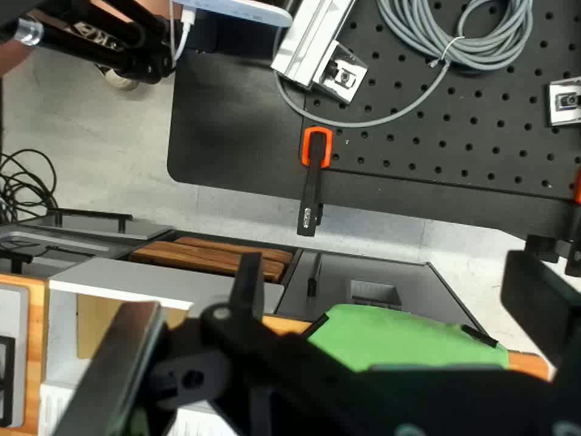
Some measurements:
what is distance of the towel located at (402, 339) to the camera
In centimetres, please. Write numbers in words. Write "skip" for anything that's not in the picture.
fifty-nine centimetres
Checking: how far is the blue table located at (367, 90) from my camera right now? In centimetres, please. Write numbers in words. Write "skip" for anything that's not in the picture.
skip
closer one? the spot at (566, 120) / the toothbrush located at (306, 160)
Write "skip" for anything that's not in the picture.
skip
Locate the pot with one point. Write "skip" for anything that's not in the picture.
skip
